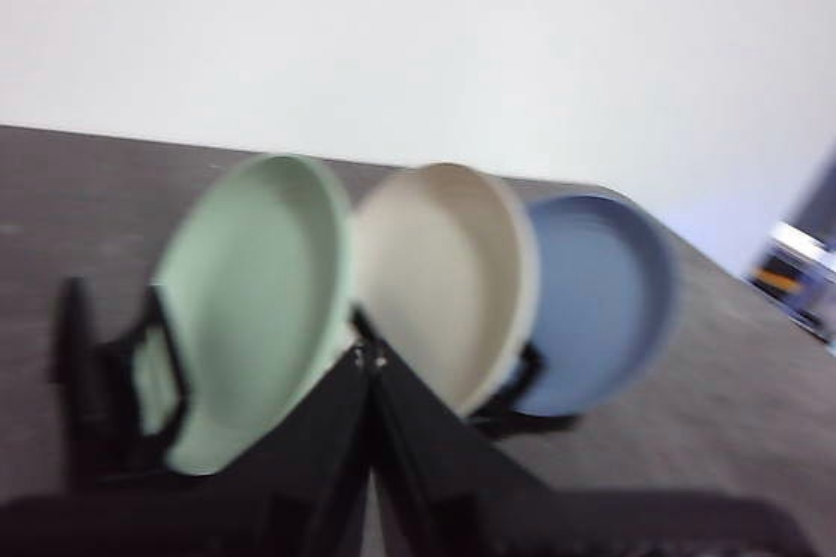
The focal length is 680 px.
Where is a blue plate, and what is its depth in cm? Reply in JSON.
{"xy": [608, 269], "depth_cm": 57.7}
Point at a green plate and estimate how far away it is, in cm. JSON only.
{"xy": [250, 277], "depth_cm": 45.4}
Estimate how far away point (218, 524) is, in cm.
5.4
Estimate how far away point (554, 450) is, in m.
0.557
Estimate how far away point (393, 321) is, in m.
0.519
